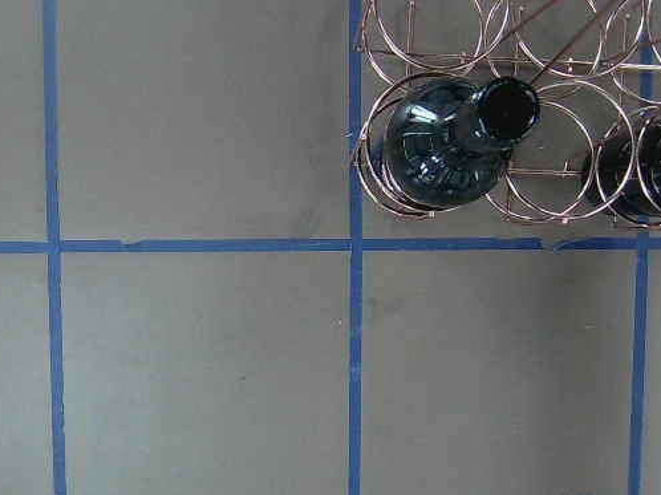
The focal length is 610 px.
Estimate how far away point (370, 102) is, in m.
0.494
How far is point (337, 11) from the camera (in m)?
0.489
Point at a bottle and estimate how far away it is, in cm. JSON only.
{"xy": [454, 130], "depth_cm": 29.0}
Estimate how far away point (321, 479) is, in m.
0.516
